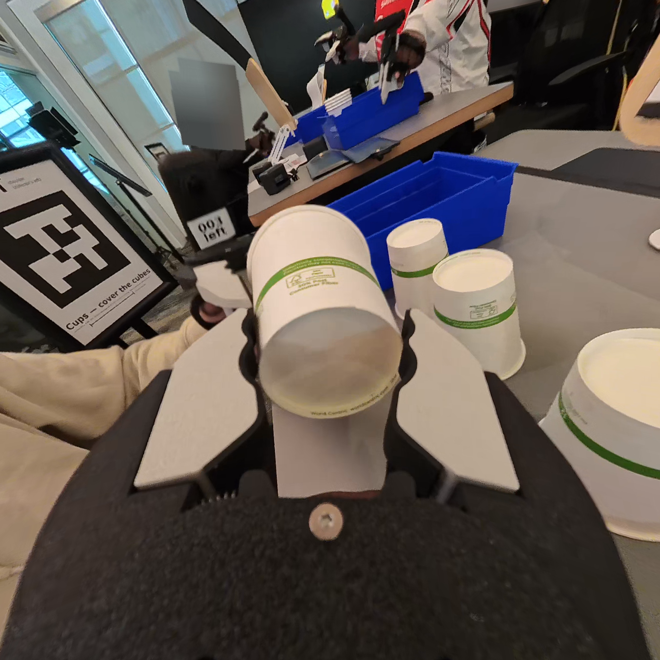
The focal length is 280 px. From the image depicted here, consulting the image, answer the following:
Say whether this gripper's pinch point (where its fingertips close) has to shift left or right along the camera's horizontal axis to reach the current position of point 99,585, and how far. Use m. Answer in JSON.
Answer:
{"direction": "left", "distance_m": 0.036}

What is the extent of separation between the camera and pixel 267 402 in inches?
15.29

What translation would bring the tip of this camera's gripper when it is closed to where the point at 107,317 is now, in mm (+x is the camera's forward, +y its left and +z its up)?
(385, 423, 14)

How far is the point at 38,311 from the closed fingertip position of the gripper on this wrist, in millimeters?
561

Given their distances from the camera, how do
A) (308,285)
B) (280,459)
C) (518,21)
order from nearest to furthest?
(308,285)
(280,459)
(518,21)

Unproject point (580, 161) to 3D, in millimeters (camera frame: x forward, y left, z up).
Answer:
(504, -456, 307)

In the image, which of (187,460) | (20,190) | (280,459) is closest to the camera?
(187,460)

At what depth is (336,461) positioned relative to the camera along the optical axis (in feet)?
0.91

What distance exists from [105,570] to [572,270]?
454 millimetres

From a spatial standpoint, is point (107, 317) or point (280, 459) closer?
point (280, 459)

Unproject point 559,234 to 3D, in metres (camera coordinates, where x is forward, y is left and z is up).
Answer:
(0.388, -0.322, 0.134)

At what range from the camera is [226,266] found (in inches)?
8.51

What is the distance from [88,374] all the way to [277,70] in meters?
4.01

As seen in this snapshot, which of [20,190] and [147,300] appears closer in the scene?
[20,190]

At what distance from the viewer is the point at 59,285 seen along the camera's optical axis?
0.47 m

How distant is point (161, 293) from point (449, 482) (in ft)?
2.28

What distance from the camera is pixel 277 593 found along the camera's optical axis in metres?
0.04

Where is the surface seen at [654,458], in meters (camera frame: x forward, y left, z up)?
(0.130, -0.152, -0.060)

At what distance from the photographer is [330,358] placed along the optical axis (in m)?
0.11

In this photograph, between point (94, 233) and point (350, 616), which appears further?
point (94, 233)

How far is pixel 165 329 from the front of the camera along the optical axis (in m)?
2.51

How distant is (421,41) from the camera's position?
0.73 meters

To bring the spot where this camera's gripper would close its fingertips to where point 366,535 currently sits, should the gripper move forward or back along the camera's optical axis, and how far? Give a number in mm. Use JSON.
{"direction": "back", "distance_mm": 96}

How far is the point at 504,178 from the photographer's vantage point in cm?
36.8

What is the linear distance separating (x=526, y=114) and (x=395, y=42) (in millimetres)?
1044

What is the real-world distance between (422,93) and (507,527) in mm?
1125

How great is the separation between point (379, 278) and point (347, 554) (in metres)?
0.41
